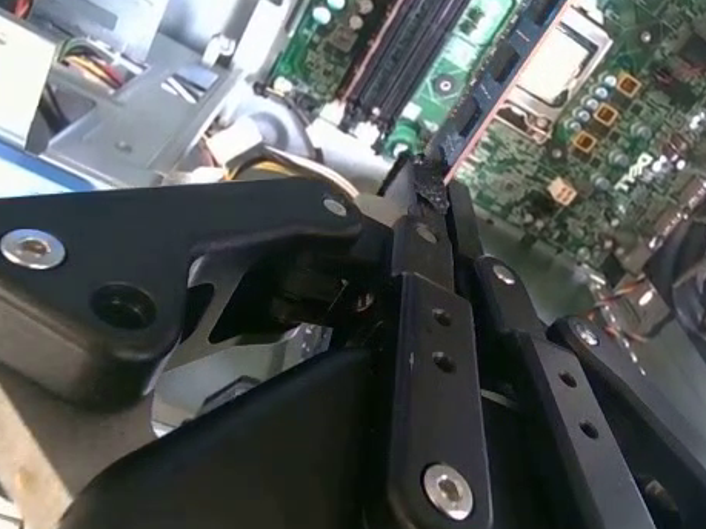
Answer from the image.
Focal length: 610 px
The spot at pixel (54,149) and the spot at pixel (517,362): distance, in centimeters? 16.0 centimeters.
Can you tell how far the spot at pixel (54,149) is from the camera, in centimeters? 19.2 centimeters.
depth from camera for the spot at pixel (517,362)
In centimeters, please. 9.5 centimeters.
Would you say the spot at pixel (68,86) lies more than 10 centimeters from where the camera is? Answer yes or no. Yes.
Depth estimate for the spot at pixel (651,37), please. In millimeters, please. 294 millimeters.
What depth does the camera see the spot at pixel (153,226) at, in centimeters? 8.5 centimeters.
